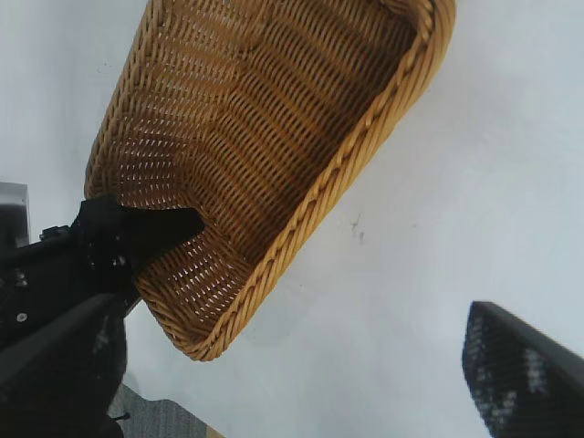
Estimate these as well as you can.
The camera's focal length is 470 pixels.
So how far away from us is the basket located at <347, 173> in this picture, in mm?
about 235 mm
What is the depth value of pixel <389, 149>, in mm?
about 306 mm
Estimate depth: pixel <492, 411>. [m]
about 0.105 m
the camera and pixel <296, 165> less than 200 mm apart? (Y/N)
N
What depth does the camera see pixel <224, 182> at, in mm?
about 388 mm
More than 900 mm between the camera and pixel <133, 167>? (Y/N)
N
